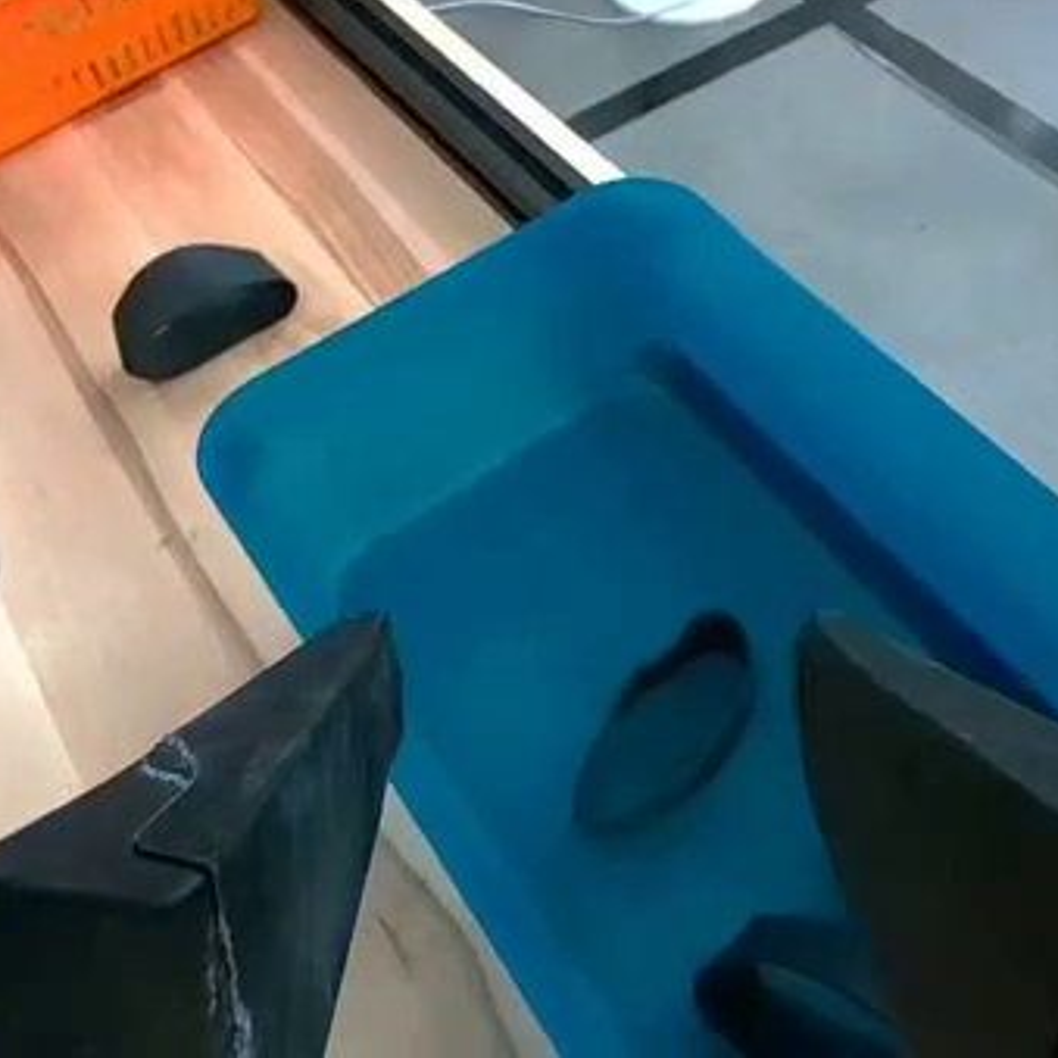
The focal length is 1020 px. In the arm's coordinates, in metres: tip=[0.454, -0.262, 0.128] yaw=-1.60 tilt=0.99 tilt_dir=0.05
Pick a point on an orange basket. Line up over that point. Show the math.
Orange basket: at (4, 26)
Spot straight below the gripper: (635, 930)
Offset right in the picture ≈ -0.190 m
Offset up in the picture ≈ 0.270 m
Picture right, in the arm's axes = (cos(yaw), sin(yaw)) = (cos(-1.60), sin(-1.60)) = (-0.029, -1.000)
Picture up, in the arm's axes = (-sin(yaw), cos(yaw)) = (1.000, -0.029)
Move = offset right × picture right + offset up × picture up = -0.190 × (-0.029, -1.000) + 0.270 × (1.000, -0.029) = (0.276, 0.182) m
Goal = tip + move = (0.454, -0.262) + (0.276, 0.182) = (0.730, -0.080) m
Length of the move = √(0.276² + 0.182²) = 0.331 m
Already lined up (within 0.02 m)? 0.331 ≥ 0.02, so no
